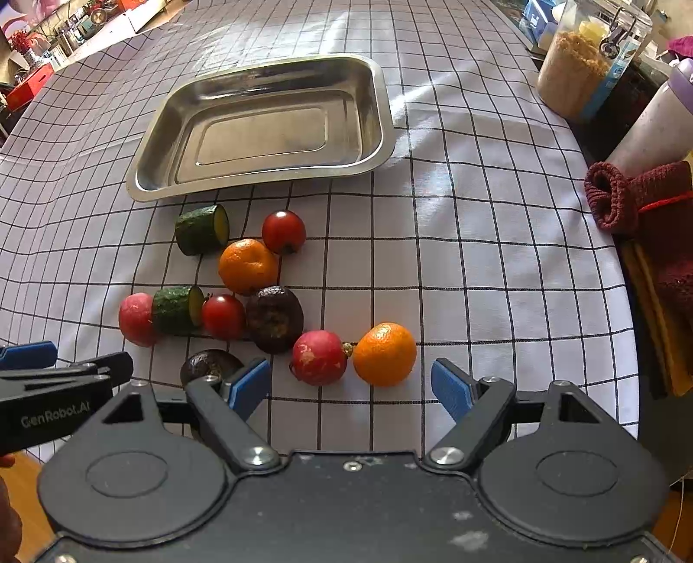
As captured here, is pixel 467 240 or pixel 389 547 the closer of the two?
pixel 389 547

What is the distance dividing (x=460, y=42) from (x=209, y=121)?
0.373 meters

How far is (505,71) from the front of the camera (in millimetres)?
335

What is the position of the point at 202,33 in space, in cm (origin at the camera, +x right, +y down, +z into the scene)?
(-28.1, -47.2, 41.0)

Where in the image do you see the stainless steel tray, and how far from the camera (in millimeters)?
(382,129), 252 millimeters

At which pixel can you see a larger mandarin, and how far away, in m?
[247, 266], 0.213 m

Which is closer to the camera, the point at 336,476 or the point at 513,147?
the point at 336,476

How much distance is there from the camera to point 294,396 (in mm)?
215

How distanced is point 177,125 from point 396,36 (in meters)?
0.326

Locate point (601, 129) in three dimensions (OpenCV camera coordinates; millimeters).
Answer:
(322, -205, 289)

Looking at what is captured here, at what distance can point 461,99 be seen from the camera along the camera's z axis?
0.307 meters

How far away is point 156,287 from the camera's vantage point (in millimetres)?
244

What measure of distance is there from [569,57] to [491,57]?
5.48 inches

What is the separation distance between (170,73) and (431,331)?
0.520m

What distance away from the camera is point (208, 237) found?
0.228 m

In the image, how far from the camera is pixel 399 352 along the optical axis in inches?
7.48

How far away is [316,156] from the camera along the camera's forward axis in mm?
283

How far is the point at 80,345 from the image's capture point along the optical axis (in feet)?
0.746

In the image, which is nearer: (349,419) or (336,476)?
(336,476)
